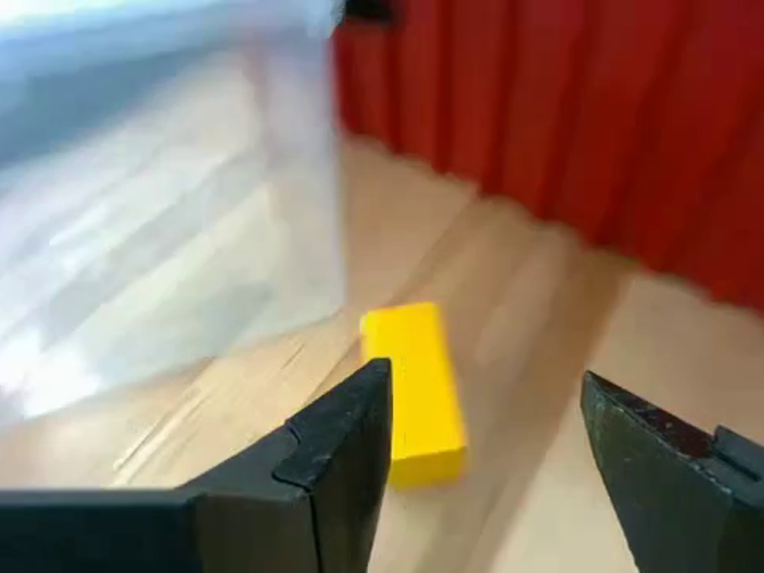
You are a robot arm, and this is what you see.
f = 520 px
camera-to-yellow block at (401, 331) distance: 8 in.
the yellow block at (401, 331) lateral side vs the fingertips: Left.
